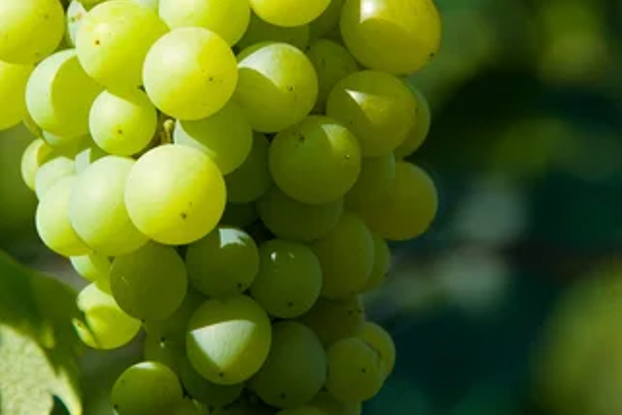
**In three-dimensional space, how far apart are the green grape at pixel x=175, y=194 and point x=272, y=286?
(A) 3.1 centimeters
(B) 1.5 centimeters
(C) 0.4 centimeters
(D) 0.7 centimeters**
A

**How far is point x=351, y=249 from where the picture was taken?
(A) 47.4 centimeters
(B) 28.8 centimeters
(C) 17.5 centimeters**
A

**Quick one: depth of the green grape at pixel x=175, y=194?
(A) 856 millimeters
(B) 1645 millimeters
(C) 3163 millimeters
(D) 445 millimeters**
D

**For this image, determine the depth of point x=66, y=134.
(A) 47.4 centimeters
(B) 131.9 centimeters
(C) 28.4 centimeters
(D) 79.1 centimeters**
A

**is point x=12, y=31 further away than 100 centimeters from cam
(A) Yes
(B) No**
B

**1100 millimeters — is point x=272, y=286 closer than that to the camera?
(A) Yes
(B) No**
A

